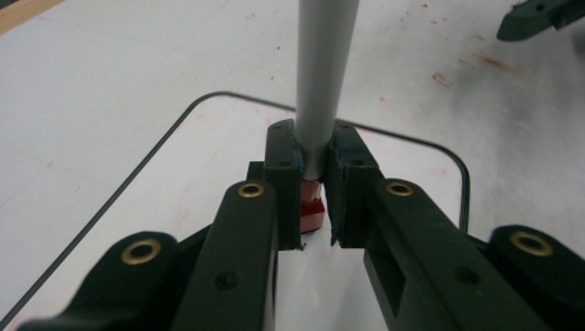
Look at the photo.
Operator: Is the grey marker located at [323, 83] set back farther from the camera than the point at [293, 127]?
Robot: no
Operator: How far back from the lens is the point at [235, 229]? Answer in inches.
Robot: 2.5 in
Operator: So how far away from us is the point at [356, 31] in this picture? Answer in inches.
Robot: 9.5 in
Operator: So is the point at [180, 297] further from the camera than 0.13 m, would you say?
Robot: no
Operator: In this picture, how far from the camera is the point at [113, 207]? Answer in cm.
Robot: 14.5 cm
